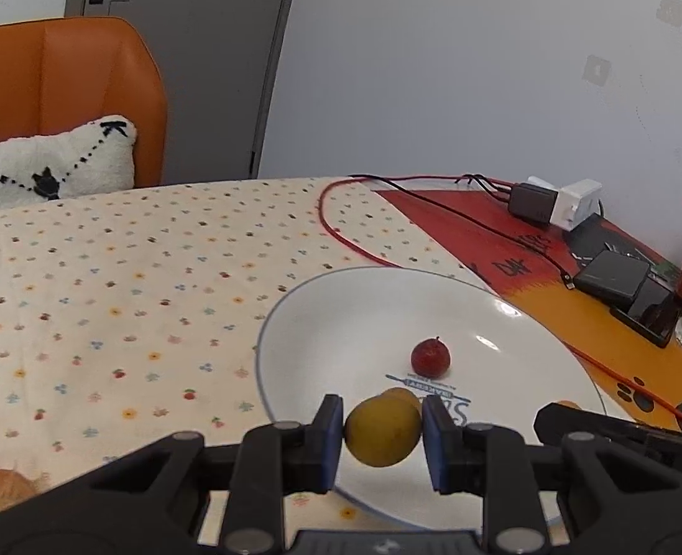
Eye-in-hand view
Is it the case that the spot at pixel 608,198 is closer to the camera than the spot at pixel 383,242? No.
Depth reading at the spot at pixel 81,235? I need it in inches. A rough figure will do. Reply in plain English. 14in.
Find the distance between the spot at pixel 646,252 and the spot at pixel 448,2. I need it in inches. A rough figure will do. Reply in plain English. It's about 31in.
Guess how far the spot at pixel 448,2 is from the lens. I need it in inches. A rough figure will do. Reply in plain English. It's roughly 39in from the lens.
